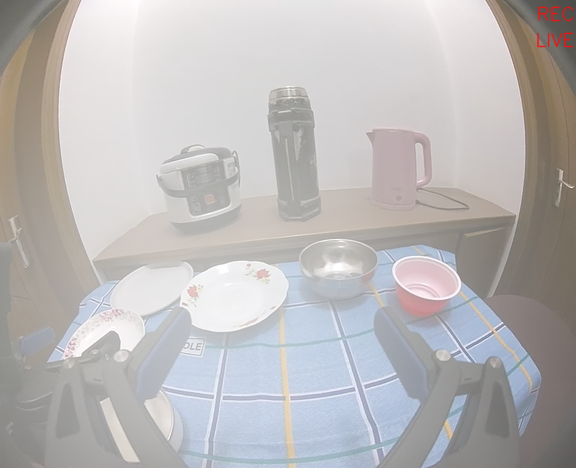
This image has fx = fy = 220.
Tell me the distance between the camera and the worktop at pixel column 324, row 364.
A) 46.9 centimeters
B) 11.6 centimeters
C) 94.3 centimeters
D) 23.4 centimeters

D

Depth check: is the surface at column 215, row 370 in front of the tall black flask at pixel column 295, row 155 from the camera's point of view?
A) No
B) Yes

B

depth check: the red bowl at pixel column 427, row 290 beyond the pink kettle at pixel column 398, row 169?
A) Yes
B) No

B

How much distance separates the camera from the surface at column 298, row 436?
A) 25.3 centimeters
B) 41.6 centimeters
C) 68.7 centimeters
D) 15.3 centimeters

D

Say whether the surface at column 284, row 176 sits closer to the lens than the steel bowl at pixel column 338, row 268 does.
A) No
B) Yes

A

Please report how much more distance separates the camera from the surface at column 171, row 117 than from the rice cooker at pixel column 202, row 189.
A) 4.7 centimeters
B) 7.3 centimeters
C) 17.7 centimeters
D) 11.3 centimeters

C

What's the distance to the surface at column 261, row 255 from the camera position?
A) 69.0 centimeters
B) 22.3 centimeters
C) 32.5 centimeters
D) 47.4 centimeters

D

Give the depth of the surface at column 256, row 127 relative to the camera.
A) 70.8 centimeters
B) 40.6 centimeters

A

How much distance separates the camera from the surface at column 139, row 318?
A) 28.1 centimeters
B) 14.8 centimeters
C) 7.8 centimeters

A

